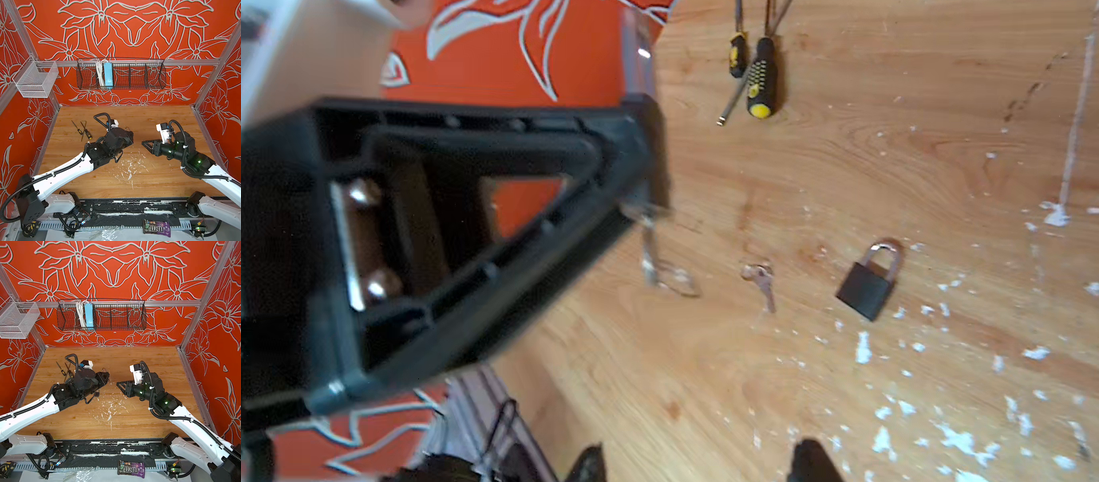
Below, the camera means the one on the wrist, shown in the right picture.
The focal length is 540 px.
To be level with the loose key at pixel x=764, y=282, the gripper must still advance 295 mm.
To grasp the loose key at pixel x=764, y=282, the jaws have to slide right.
